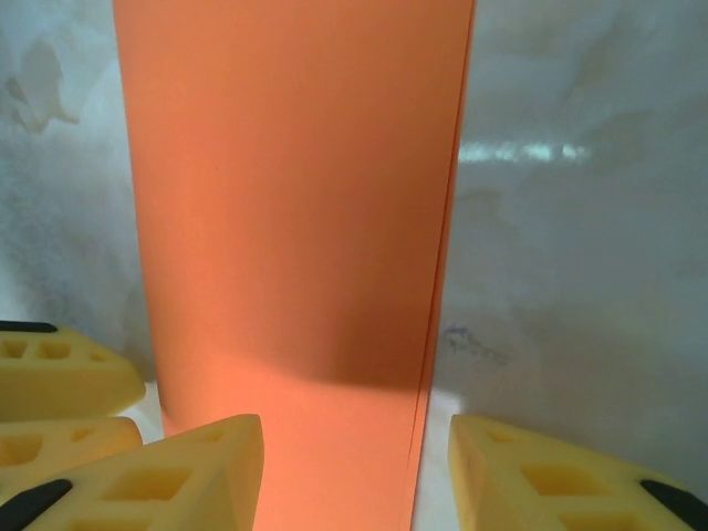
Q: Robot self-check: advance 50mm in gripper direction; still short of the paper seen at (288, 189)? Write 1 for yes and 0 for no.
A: 0
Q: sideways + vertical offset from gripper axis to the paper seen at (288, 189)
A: Left: 0.6in, up: 1.8in
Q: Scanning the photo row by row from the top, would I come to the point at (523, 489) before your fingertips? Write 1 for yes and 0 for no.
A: 0
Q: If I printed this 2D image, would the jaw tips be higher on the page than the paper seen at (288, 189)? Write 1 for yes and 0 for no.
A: 0
